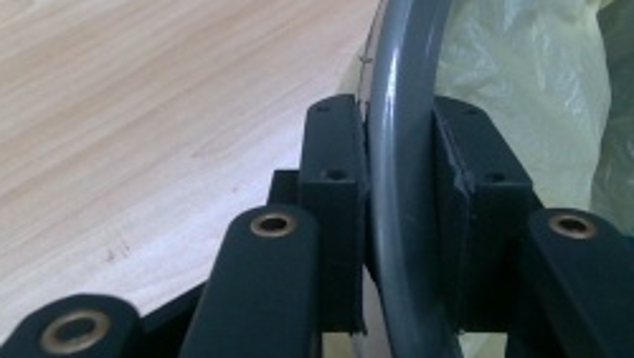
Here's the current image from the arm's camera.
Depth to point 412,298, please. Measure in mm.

89 mm

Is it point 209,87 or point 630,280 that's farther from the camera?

Point 209,87

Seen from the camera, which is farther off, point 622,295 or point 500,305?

Point 500,305

